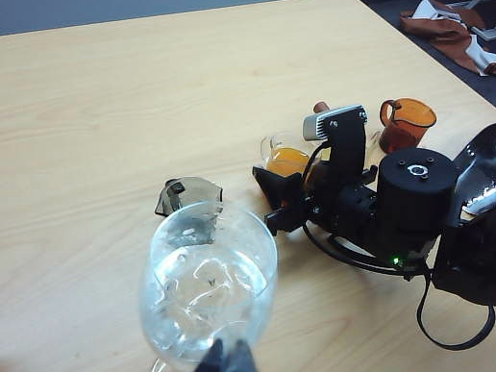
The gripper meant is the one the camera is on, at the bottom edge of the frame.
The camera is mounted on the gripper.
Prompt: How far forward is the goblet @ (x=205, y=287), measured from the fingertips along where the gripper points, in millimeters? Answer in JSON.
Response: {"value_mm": 112}

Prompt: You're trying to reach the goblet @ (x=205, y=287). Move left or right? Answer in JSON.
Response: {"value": "left"}

